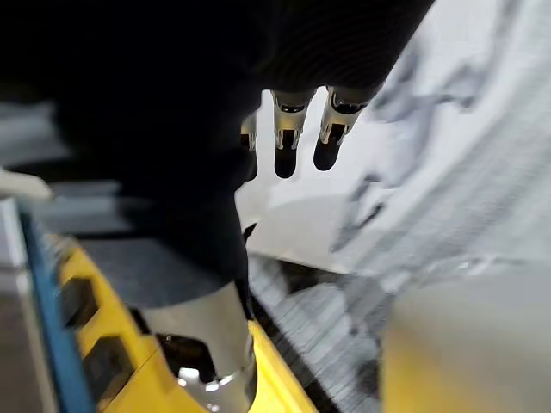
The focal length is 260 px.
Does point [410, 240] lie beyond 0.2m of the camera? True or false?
True.

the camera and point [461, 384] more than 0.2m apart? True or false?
False.

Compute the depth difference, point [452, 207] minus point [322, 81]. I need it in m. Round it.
The gap is 0.39m.

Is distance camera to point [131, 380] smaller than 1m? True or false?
True.

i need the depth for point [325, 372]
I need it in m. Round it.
It's 0.54m away.

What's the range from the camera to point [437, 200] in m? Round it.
0.47m or so.

